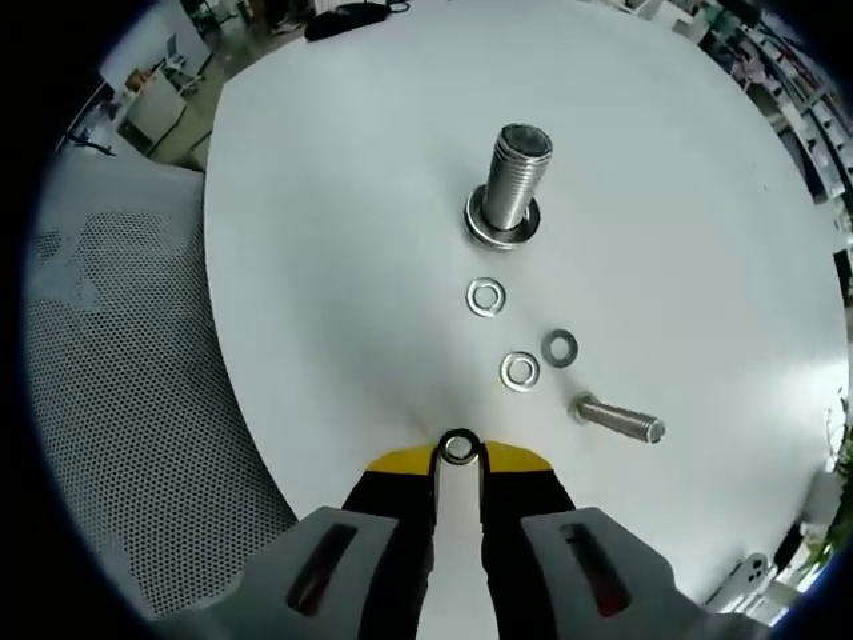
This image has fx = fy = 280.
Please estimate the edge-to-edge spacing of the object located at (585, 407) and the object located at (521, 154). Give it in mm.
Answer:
86 mm
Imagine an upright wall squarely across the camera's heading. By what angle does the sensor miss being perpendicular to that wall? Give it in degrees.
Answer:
10°
